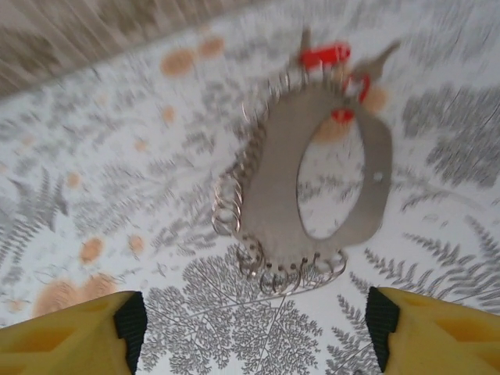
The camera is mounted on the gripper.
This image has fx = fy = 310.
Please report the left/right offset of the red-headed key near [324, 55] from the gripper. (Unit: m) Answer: Maybe 0.069 m right.
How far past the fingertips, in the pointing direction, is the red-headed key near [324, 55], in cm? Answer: Estimated 24.5 cm.
